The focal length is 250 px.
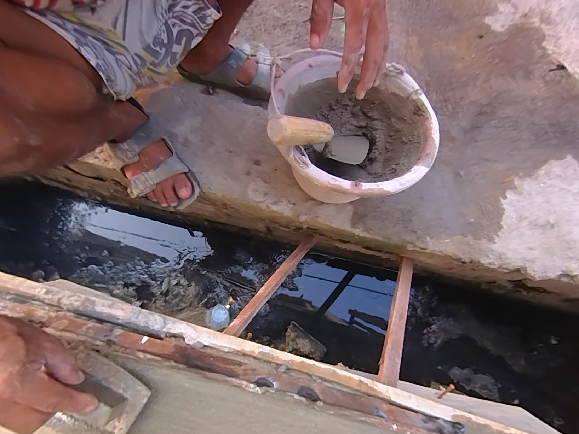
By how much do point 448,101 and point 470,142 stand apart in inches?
4.09

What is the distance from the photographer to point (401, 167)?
1.264 ft

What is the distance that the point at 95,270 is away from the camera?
2.552ft

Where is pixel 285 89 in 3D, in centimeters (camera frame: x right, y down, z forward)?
(-0.6, -19.8, 38.6)

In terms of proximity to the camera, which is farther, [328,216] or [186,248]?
[186,248]

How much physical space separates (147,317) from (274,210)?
10.60 inches

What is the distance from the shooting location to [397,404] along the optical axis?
1.157ft

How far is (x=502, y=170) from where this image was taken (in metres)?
0.517

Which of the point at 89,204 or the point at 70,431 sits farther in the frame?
the point at 89,204

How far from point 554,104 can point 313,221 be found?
580 mm

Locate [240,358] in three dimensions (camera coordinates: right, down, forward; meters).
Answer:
(-0.071, 0.204, 0.360)

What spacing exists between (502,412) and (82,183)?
1.068 meters

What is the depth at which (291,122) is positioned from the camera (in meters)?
0.281

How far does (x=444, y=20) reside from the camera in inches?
24.47

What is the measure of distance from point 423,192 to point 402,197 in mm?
45

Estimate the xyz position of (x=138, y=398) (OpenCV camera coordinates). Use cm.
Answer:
(-18.3, 21.9, 30.1)

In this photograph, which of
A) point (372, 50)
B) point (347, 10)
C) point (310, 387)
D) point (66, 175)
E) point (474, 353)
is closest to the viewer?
point (347, 10)

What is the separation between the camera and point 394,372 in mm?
408

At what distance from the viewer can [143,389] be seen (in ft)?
1.000

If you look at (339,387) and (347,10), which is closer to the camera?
(347,10)

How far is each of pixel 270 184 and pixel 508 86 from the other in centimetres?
61.0

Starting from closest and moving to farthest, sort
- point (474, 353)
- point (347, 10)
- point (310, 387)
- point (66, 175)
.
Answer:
point (347, 10) < point (310, 387) < point (66, 175) < point (474, 353)

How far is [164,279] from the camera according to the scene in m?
0.785
